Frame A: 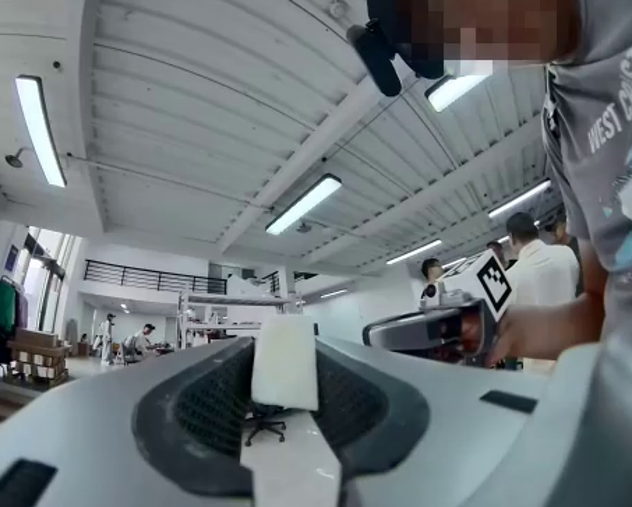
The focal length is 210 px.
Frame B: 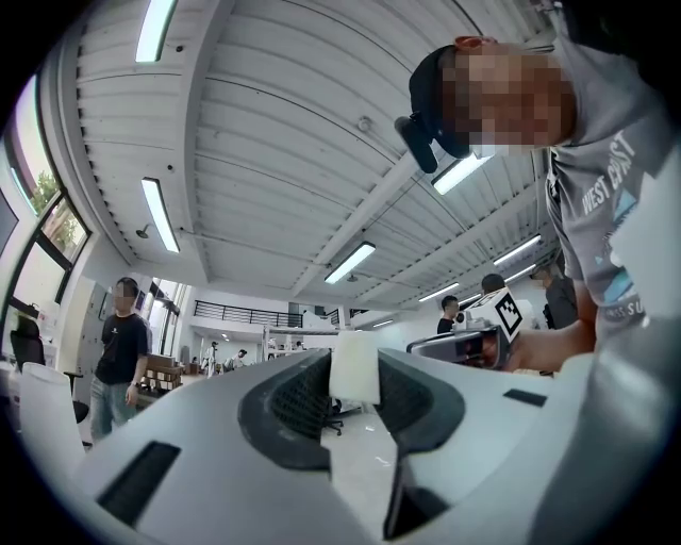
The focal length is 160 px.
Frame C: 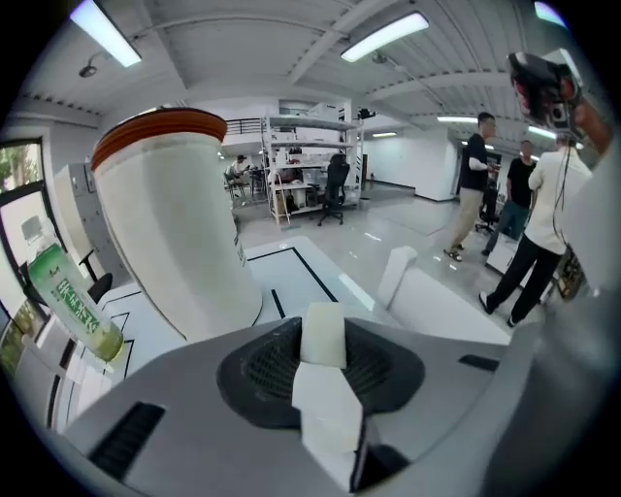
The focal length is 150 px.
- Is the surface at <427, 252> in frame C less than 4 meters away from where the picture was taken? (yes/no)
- yes
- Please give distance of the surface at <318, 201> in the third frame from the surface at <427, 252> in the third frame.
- 1.90 meters
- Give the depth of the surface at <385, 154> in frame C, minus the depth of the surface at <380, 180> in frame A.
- 2.83 meters
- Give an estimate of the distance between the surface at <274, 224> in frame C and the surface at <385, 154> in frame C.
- 6.03 meters
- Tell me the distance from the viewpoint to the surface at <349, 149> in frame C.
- 3.08 meters
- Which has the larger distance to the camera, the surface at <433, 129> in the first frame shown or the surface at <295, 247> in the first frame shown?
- the surface at <295, 247> in the first frame shown
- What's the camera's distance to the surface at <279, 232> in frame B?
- 2.16 meters
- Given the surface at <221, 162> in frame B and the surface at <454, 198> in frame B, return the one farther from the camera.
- the surface at <454, 198> in frame B
